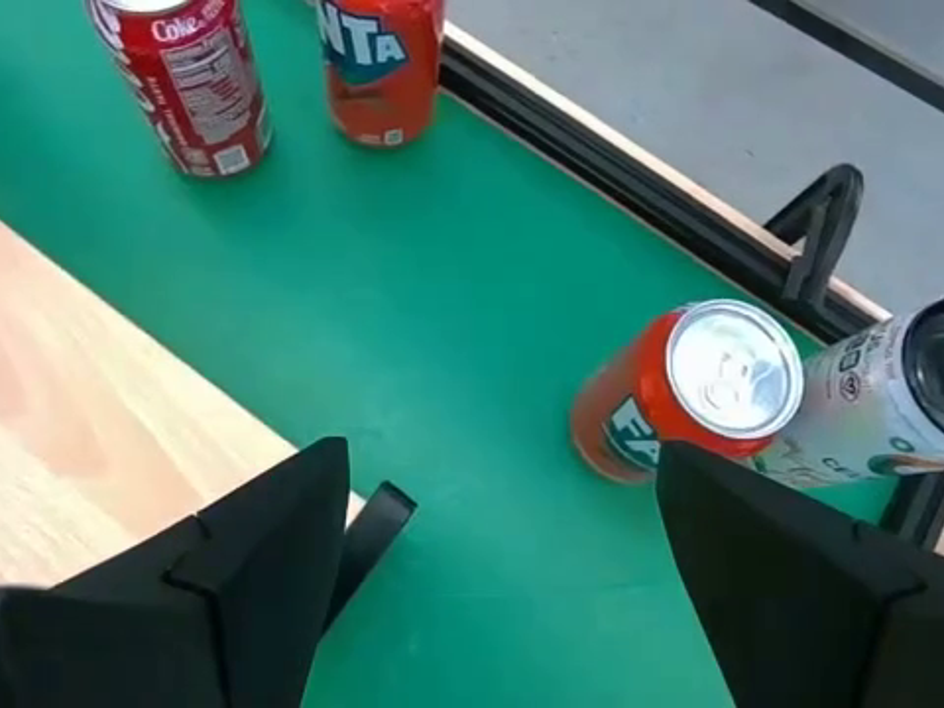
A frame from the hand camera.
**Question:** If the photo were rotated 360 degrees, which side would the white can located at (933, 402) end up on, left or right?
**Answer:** right

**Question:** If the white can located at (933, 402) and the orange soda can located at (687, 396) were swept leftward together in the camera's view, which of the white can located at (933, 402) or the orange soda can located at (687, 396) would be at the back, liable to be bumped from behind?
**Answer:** the white can

